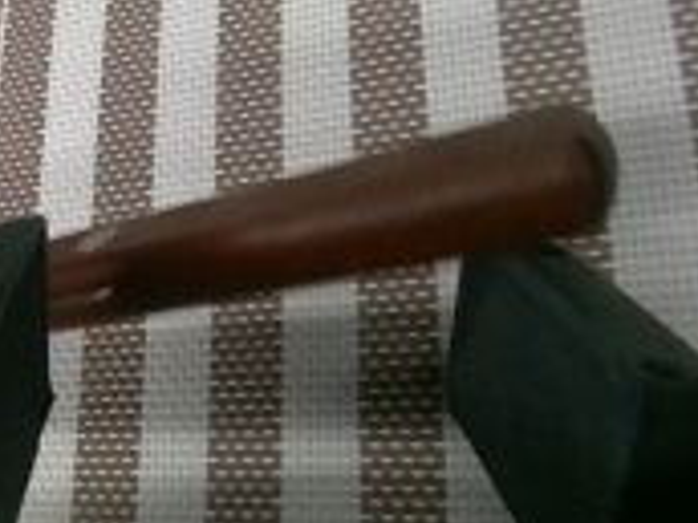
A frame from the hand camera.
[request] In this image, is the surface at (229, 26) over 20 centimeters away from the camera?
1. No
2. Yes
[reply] 1.
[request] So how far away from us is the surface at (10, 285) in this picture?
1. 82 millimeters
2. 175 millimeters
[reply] 1.
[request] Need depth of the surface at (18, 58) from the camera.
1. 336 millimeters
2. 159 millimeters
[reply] 2.
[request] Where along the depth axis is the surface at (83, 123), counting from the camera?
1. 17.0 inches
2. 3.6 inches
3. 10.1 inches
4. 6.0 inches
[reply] 4.
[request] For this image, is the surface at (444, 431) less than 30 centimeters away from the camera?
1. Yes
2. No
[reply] 1.
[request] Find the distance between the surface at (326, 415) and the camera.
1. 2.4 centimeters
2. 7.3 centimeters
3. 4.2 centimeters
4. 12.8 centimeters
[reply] 4.
